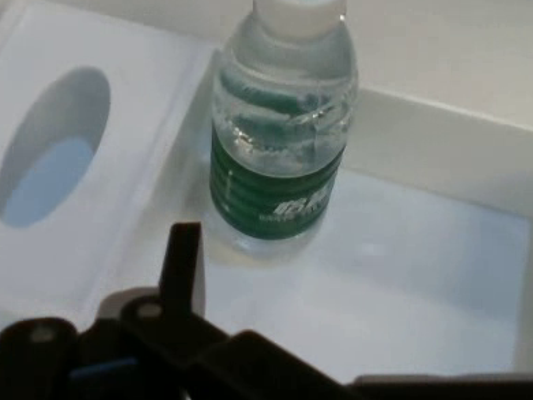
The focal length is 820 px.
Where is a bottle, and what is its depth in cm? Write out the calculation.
Position in the image: (287, 78)
Edge pixels: (213, 84), (351, 112)
Size in the image = √((351 − 213)² + (112 − 84)²) = 141 px
Real size ≈ 5.7 cm
Distance = focal length × real size / size in the image = 820 × 5.7 / 141 = 33.1 cm
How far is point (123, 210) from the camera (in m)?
0.356
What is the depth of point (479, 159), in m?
0.410
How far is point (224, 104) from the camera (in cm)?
33.0
